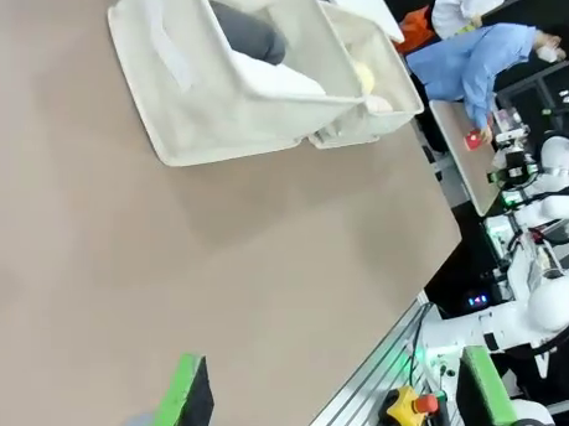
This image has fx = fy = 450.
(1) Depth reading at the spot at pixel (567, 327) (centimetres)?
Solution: 80.4
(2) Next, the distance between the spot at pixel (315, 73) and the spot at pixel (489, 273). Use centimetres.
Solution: 172.4
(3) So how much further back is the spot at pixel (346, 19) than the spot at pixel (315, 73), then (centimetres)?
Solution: 16.8
